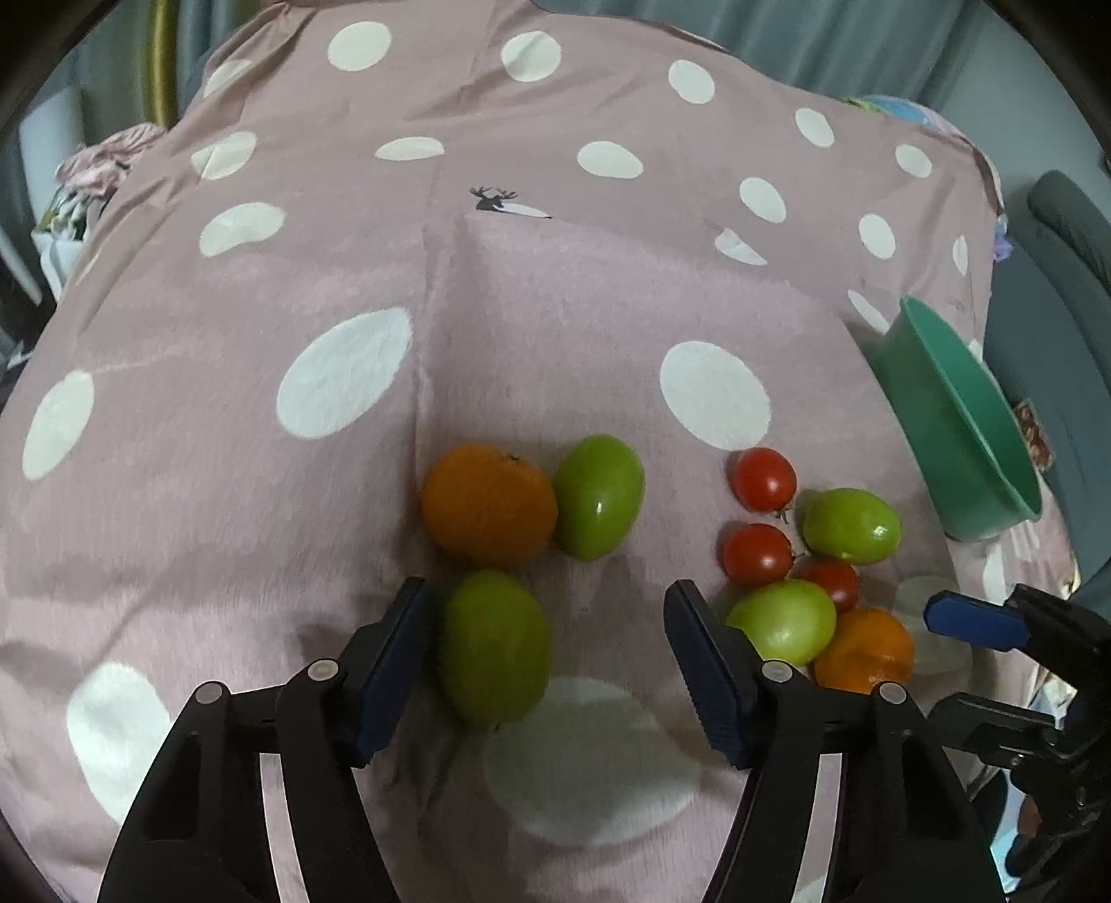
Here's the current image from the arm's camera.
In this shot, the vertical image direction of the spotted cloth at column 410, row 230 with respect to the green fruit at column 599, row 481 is up.
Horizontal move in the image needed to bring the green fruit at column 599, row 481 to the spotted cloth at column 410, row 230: left.
